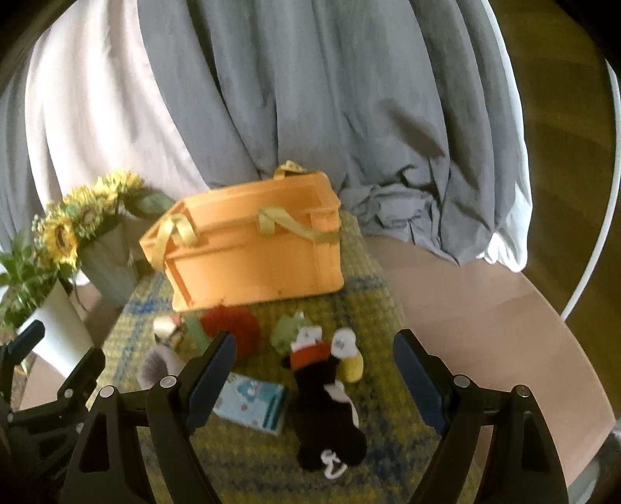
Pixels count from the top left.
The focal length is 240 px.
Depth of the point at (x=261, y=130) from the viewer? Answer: Roughly 0.393m from the viewpoint.
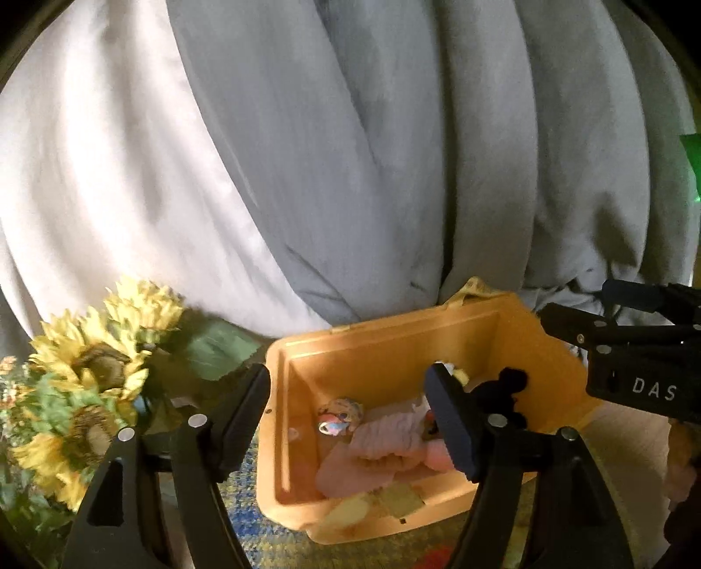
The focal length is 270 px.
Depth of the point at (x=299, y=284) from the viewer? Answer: Roughly 0.368m from the viewpoint.
